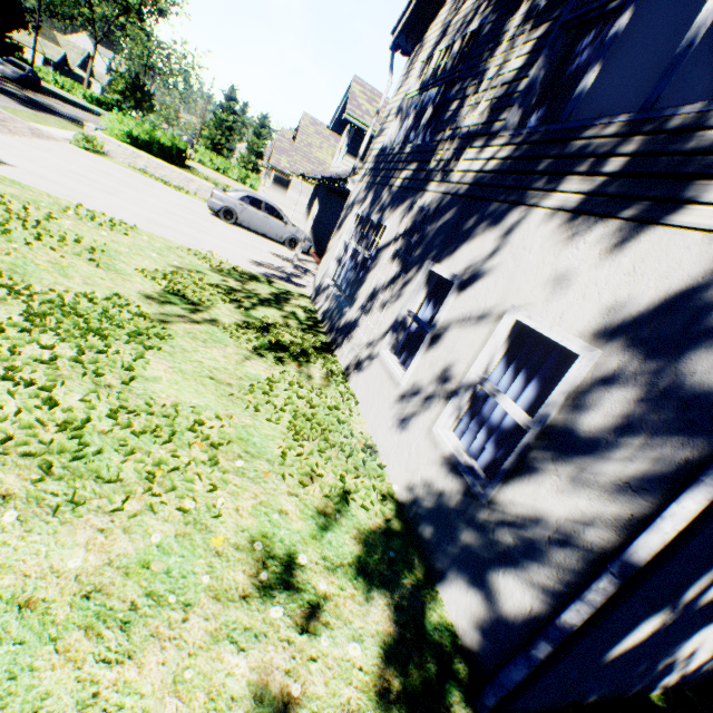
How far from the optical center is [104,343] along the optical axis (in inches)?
173

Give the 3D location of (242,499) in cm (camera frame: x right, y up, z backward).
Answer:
(-105, -132, -328)

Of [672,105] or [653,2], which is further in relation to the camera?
[672,105]

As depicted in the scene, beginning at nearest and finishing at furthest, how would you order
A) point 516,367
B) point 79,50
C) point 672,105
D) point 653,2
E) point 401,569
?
point 401,569
point 516,367
point 653,2
point 672,105
point 79,50

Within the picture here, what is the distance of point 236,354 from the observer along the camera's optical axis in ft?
18.5

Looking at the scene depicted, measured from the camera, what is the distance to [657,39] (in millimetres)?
5480

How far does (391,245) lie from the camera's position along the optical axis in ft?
21.5

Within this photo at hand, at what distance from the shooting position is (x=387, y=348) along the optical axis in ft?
18.5

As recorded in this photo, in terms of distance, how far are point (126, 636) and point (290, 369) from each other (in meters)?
4.21

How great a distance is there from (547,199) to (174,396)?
4.53 metres

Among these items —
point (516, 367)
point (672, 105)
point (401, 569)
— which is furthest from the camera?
point (672, 105)

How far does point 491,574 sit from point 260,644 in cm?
184

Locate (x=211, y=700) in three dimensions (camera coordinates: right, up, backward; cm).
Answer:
(-81, -193, -200)

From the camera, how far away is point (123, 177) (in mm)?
14352

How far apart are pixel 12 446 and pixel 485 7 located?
8848 mm

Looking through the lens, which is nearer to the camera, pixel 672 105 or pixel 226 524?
pixel 226 524

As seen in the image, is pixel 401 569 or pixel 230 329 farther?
pixel 230 329

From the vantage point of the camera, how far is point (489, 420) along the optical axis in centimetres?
374

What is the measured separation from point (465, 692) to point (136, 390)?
406cm

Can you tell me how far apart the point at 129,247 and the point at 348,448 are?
668cm

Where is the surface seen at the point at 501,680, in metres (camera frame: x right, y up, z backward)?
(1.01, -2.25, -2.48)

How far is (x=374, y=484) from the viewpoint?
4336mm

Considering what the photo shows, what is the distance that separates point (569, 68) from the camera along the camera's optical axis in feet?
14.2
